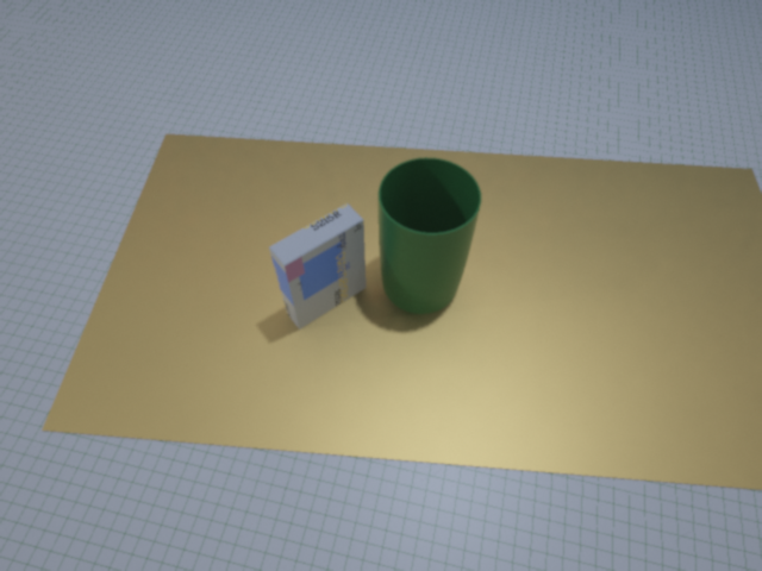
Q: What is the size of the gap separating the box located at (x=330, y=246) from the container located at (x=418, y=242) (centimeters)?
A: about 1.1 cm
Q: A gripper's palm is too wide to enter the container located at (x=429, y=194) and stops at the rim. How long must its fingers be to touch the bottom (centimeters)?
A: about 10.4 cm
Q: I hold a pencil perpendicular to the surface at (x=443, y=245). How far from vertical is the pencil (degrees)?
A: about 90°
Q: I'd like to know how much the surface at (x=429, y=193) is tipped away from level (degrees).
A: about 89°
